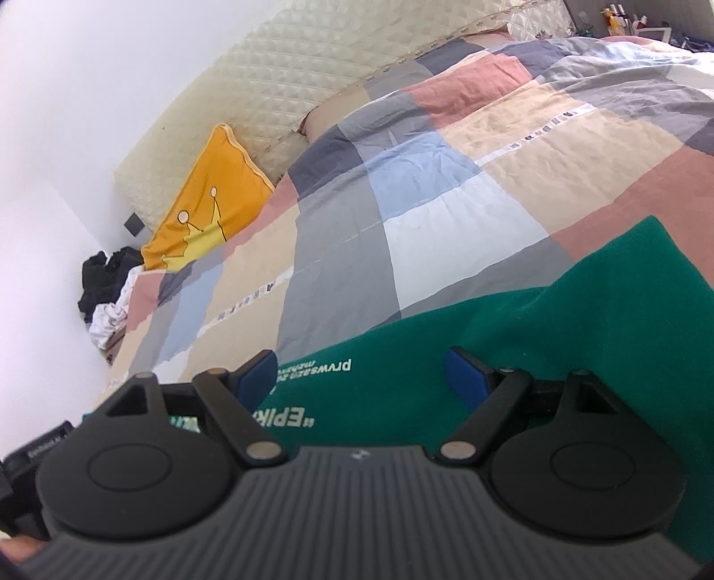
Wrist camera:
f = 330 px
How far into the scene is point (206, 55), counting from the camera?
Approximately 0.884 meters
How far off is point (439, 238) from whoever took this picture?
Approximately 0.380 meters
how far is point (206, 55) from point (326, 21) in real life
Approximately 0.451 meters
